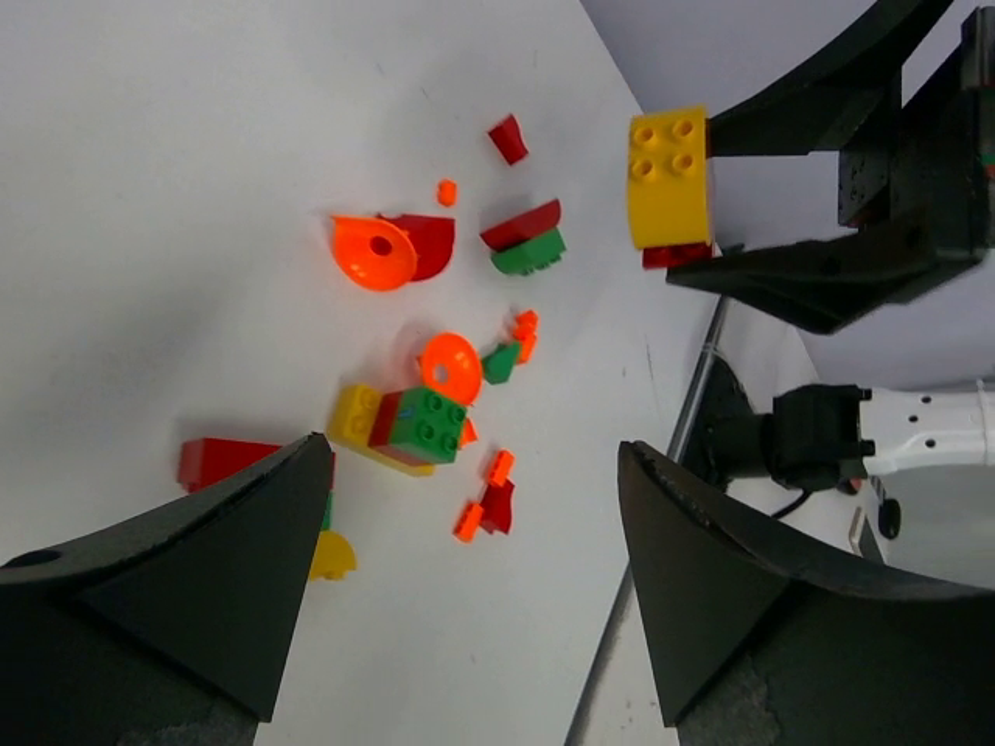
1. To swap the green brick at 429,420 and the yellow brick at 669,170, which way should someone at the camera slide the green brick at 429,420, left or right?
Right.
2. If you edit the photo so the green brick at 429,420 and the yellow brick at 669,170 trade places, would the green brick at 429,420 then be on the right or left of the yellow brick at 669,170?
Right.
